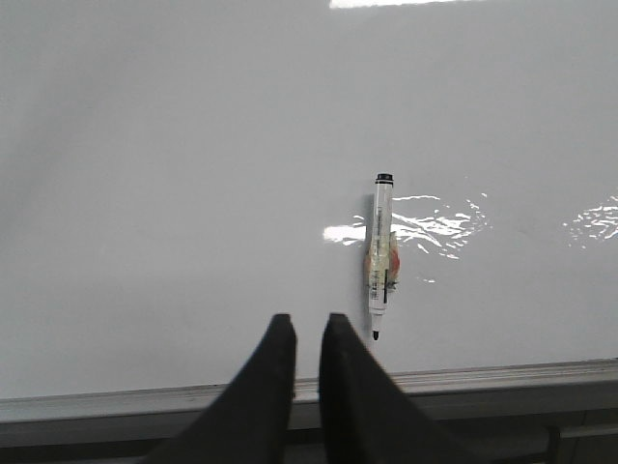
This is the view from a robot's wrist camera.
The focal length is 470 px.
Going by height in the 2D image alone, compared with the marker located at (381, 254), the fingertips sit lower.
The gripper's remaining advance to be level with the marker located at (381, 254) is 0.254 m.
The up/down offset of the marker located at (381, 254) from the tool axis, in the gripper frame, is 0.097 m down.
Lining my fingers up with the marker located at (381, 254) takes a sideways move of 0.063 m right.
